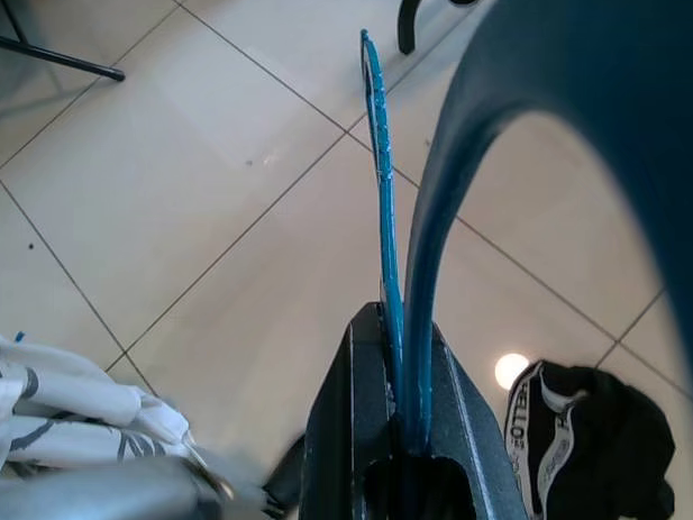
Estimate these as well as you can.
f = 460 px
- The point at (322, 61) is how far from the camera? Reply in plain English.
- It's about 92.2cm away.
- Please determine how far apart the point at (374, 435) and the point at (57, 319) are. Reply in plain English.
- About 98.5cm, straight-line.
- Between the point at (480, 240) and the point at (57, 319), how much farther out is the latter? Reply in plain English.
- By about 13.4cm.
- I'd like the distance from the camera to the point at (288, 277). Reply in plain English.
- That's 80.3cm.
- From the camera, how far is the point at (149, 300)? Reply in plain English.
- Around 84.3cm.
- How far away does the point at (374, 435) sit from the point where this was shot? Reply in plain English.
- 6.6cm.
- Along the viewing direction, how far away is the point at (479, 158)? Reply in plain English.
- Roughly 6.2cm.
